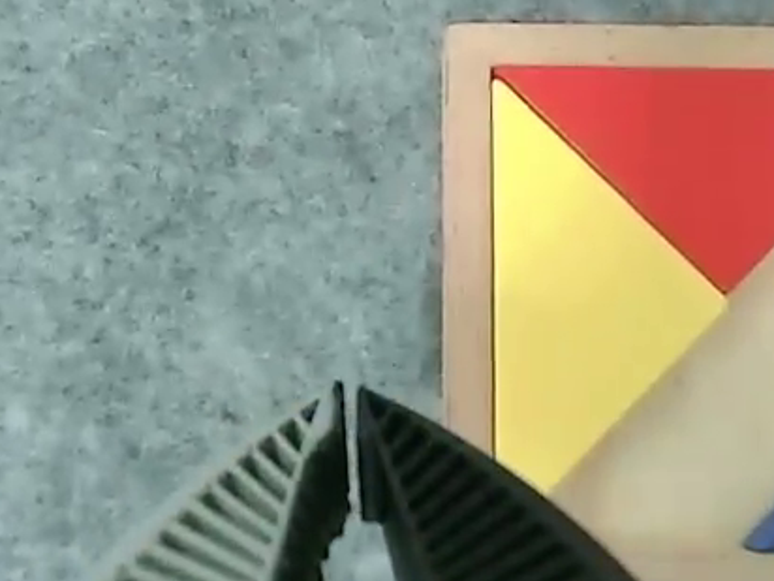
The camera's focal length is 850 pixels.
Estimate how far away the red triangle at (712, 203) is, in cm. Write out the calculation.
True span ≈ 4.5 cm
Edges: (711, 279), (714, 70)
Apparent span = √((714 − 711)² + (279 − 70)²) = 209 px
Depth = focal length × true span ÷ apparent span = 850 × 4.5 ÷ 209 = 18.3 cm
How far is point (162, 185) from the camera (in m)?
0.186
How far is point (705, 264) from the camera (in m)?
0.177
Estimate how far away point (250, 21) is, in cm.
19.1
